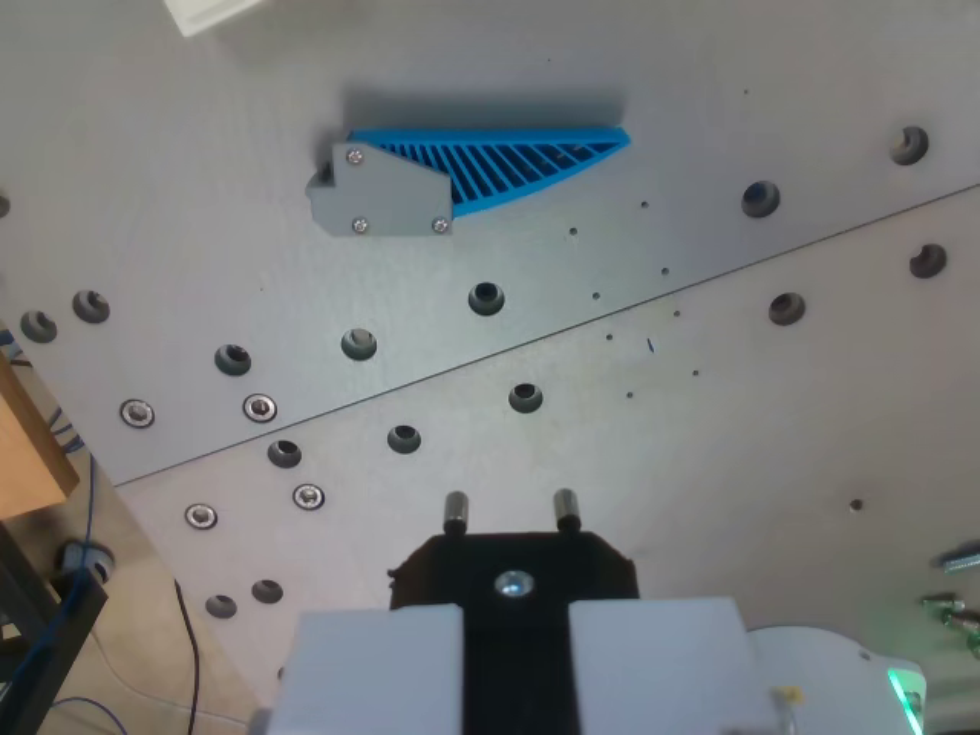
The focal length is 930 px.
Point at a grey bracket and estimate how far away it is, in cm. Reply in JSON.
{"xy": [380, 192], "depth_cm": 40.4}
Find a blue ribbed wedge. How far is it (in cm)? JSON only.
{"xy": [513, 161], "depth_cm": 41.4}
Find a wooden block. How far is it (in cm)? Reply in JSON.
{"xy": [28, 450], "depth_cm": 50.6}
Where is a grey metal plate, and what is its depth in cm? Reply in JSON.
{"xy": [721, 458], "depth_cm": 51.9}
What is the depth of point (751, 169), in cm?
44.5
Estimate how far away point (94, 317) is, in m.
0.472
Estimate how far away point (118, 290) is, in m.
0.466
